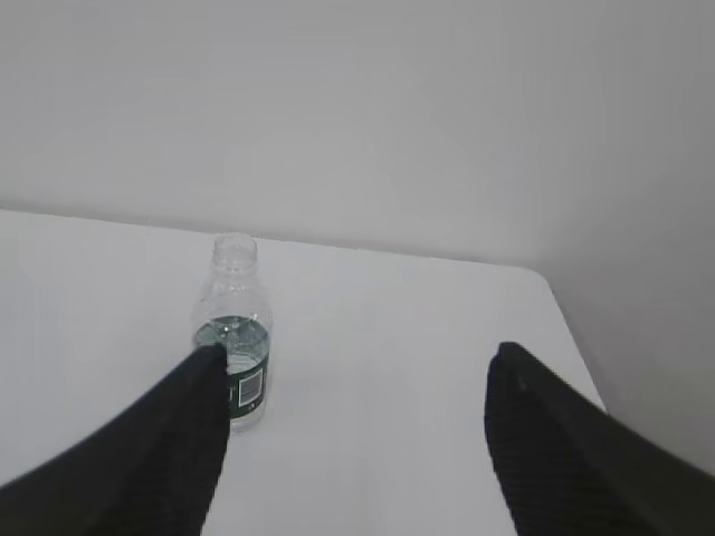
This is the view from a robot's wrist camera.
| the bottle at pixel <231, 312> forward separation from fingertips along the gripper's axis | 23.8 cm |
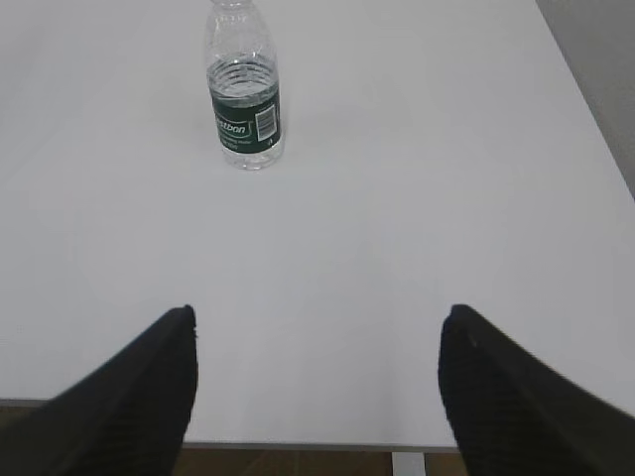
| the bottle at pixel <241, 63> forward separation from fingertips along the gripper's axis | 29.9 cm |
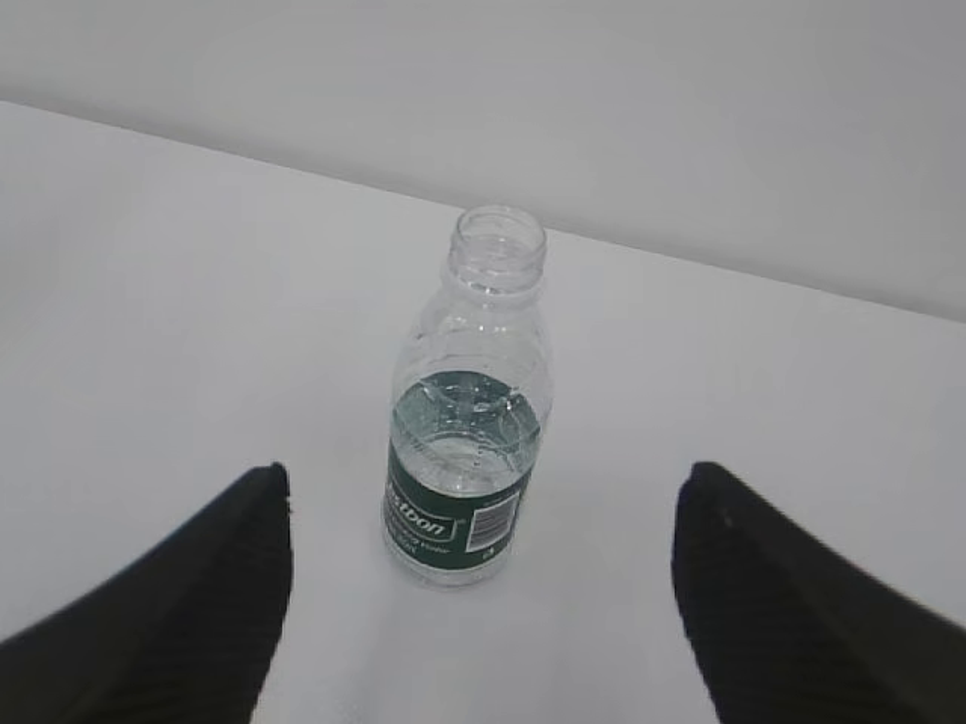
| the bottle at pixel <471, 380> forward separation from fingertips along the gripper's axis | 12.3 cm |
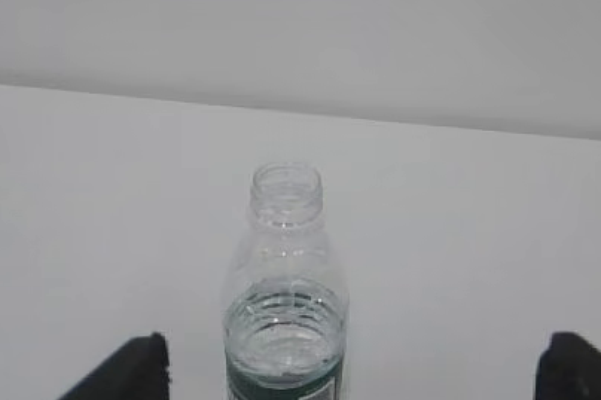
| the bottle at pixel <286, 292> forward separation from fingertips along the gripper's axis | 17.7 cm |
